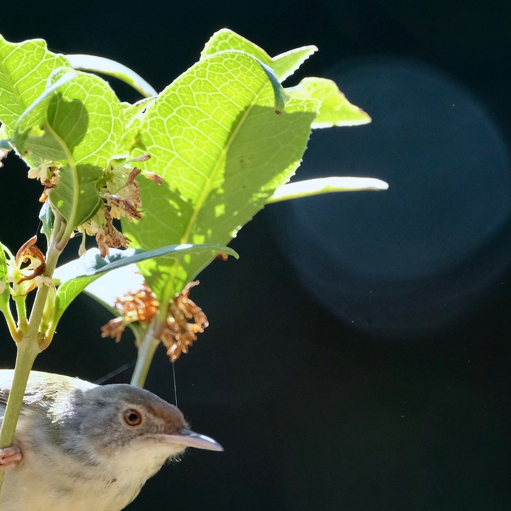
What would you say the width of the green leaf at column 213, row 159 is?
Around 3.7 cm.
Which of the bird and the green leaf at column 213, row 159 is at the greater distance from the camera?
The bird.
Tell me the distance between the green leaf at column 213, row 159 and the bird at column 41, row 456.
Around 10.9 cm.
